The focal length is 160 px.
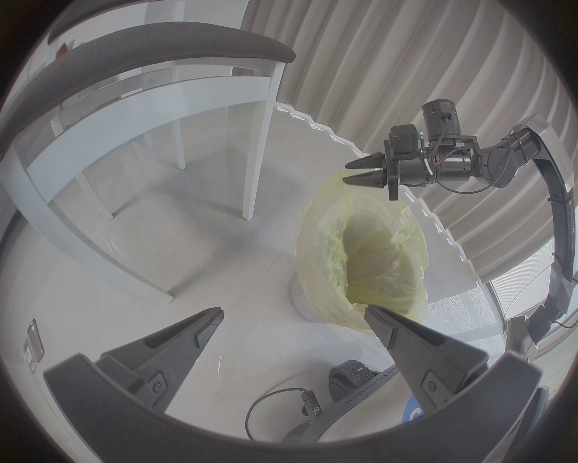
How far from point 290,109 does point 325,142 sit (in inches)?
23.88

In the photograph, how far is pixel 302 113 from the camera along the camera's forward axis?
1225 mm

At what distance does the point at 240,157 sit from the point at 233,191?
0.756 ft

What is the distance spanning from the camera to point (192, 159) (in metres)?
0.583

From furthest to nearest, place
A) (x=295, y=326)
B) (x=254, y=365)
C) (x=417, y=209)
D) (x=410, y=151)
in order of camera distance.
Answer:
(x=417, y=209), (x=295, y=326), (x=254, y=365), (x=410, y=151)

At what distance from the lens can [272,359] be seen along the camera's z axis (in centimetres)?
31.5

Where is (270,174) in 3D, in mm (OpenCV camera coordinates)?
(-86, -255, 660)

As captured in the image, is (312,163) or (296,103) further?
(296,103)

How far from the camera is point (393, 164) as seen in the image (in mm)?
216

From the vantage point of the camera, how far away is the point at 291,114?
1.225 m

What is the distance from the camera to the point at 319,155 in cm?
89.5

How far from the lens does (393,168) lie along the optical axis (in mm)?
217

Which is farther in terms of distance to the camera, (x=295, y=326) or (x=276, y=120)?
(x=276, y=120)

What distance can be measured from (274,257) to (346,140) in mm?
1237

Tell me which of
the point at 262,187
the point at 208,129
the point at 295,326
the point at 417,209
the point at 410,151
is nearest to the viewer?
the point at 410,151

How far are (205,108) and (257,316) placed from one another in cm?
42.6

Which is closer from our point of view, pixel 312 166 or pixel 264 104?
pixel 264 104

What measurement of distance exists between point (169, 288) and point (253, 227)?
0.307m

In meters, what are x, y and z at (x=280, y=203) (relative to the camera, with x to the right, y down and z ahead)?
(-0.035, -0.112, 0.587)

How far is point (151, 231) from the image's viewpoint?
1.256 ft

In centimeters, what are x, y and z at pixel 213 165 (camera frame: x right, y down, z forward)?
(-32.6, -28.6, 59.4)

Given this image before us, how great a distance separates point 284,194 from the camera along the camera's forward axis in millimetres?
618

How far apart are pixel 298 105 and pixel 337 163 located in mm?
793
